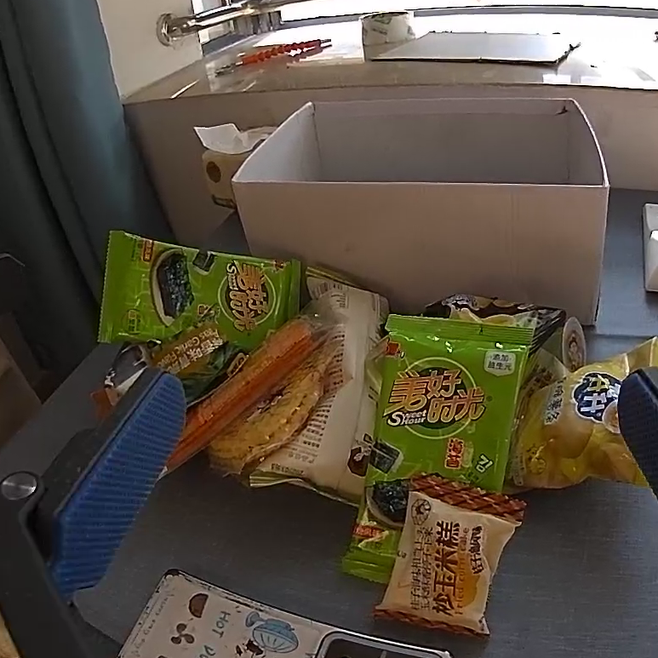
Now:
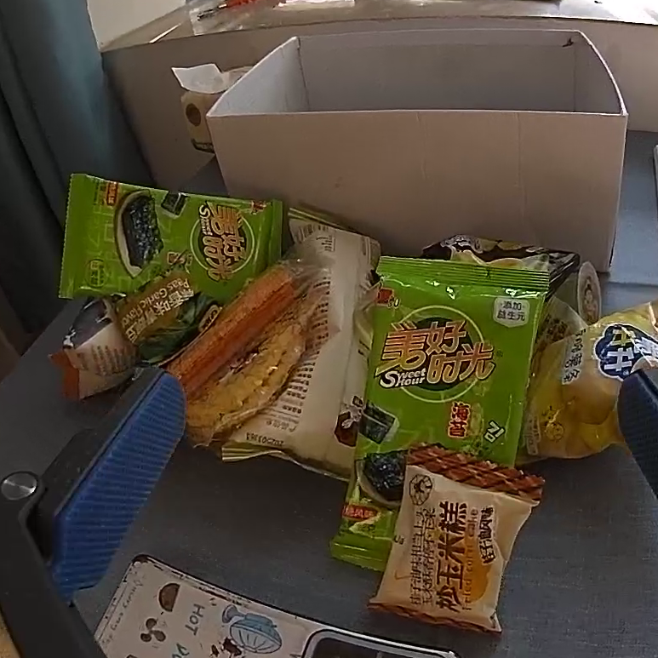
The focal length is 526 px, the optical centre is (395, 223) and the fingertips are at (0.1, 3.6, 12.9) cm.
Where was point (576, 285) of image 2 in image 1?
[561, 338]
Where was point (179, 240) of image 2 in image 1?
[208, 294]
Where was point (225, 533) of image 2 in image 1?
[249, 551]
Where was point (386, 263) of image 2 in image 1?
[393, 320]
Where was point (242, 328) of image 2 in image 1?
[267, 374]
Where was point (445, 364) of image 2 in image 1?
[443, 406]
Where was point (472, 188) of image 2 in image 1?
[470, 252]
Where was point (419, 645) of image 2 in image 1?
[417, 645]
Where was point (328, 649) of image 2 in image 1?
[338, 649]
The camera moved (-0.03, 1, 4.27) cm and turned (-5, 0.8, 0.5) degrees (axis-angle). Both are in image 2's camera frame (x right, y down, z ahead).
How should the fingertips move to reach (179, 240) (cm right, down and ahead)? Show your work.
In image 1: (208, 294)
Lens distortion: too large to triangulate
Depth by eye ~ 31.5 cm
Right of the camera ~ -13.8 cm
Down from the camera ~ 1.1 cm
Offset = (right, down, depth) - fingertips = (-13.8, 1.1, 31.5) - (0.1, 3.6, 12.9) = (-13.9, -2.5, 18.6) cm
Would closing now pinch that exact spot? no
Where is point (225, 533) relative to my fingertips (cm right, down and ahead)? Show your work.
In image 1: (249, 551)
Lens distortion: too large to triangulate
Depth by eye ~ 22.1 cm
Right of the camera ~ -8.6 cm
Down from the camera ~ 15.6 cm
Offset = (right, down, depth) - fingertips = (-8.6, 15.6, 22.1) - (0.1, 3.6, 12.9) = (-8.7, 12.0, 9.2) cm
Would closing now pinch that exact spot? no
